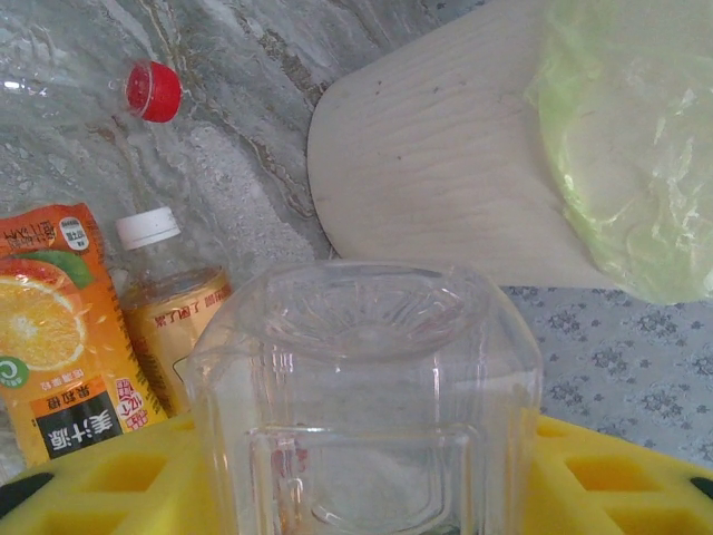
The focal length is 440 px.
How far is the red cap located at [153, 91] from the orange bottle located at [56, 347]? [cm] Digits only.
14
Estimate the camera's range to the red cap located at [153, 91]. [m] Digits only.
0.24
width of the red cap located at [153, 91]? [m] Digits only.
0.03
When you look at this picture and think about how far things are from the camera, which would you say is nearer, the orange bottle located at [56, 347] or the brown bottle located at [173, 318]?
orange bottle
